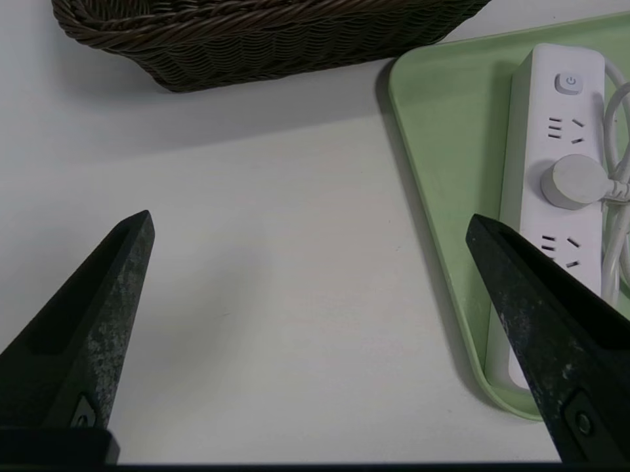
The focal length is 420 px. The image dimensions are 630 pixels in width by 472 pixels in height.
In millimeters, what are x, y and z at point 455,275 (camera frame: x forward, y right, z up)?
(287, 91, -26)

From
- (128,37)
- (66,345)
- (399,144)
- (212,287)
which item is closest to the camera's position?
(66,345)

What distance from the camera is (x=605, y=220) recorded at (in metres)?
0.274

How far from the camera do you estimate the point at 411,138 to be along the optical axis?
318 mm

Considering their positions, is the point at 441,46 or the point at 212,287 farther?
the point at 441,46

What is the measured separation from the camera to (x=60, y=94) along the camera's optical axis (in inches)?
12.67

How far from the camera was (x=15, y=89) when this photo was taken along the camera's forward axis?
0.322 metres

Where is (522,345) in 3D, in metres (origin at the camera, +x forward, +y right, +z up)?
(0.101, 0.047, -0.025)

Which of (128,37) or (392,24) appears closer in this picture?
(128,37)

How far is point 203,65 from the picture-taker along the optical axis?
0.926ft

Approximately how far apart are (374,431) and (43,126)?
0.325 meters

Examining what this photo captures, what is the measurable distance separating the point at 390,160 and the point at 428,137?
0.033 meters

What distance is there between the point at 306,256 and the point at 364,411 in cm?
10.3

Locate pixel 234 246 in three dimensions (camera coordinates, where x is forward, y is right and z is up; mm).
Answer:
(287, -56, -8)

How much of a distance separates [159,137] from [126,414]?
0.644ft

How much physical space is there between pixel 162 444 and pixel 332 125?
246 mm

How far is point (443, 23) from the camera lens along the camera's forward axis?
298mm

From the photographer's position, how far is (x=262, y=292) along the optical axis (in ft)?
0.913

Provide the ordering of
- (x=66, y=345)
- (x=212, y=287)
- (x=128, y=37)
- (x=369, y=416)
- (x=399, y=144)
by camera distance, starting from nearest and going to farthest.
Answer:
(x=66, y=345), (x=128, y=37), (x=369, y=416), (x=212, y=287), (x=399, y=144)

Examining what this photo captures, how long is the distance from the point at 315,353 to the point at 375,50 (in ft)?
0.731

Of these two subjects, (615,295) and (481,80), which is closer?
(615,295)

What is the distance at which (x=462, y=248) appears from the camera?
0.293 meters

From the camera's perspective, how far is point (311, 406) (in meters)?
0.257
